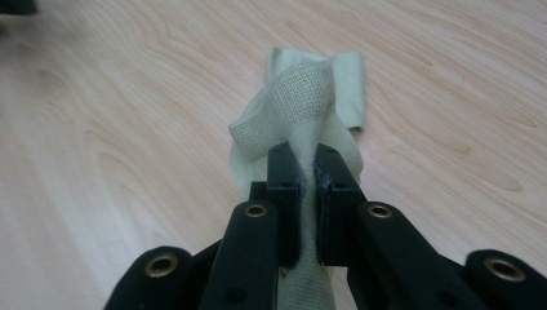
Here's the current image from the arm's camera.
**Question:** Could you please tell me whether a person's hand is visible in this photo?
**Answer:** No, there is no person's hand visible in the photo.

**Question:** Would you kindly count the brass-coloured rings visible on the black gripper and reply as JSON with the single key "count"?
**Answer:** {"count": 4}

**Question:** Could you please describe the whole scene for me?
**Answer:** A black gripper is pinching a piece of pale grey-green fabric with a woven-looking texture. Beneath it is a light surface with a wood-grain pattern. Part of a dark, blurry object can be seen in the top left corner.

**Question:** What's the as-the-crow-flies distance from the spot at pixel (294, 237) to the cloth at pixel (303, 97)?
**Answer:** approx 46 millimeters

